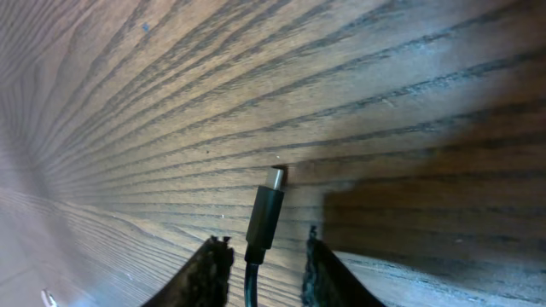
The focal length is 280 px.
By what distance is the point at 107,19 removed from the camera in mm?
128

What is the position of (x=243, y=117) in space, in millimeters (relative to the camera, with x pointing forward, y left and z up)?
(101, 10, 13)

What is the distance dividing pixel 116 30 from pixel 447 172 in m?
0.143

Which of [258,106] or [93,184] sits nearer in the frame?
[258,106]

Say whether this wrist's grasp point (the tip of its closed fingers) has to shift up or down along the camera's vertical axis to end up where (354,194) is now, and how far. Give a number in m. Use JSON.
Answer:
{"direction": "up", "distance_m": 0.022}

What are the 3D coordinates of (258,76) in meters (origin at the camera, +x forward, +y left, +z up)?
(0.091, 0.004, 0.025)

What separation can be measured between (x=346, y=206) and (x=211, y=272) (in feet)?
0.151

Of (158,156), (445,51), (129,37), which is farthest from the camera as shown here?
(158,156)

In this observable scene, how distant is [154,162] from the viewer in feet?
0.491

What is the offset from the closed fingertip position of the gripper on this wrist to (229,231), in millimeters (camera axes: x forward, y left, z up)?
(38, 19, -3)

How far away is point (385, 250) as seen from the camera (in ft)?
0.286

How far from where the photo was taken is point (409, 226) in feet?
0.262

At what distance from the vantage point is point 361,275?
9.7 cm

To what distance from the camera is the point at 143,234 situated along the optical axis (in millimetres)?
196

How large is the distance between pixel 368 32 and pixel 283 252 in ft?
0.289

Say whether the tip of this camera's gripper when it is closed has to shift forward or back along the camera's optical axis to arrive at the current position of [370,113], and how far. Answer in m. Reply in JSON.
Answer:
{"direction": "back", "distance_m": 0.020}

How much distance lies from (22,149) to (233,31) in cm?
35.2

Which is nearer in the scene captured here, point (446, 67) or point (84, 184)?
point (446, 67)

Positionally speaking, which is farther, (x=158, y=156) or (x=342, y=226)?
(x=158, y=156)

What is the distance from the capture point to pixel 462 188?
0.223 feet

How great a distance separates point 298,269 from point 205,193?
5.5cm

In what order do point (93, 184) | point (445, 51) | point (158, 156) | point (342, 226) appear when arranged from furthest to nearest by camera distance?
point (93, 184)
point (158, 156)
point (342, 226)
point (445, 51)

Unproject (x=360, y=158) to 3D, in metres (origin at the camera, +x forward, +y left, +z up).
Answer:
(0.081, -0.026, -0.002)

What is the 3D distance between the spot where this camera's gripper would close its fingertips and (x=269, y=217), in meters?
0.013

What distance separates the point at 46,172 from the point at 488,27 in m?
0.368

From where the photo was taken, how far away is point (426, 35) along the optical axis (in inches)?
2.41

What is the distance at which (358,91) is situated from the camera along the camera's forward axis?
7.4cm
